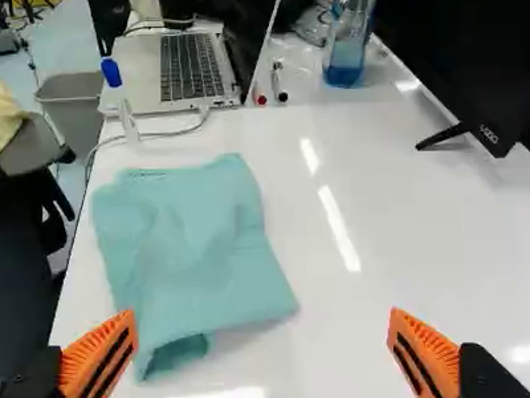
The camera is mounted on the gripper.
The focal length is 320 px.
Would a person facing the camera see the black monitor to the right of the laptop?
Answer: No
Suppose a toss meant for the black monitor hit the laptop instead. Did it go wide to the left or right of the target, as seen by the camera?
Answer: Left
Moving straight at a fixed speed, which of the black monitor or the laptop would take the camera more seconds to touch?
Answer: The laptop
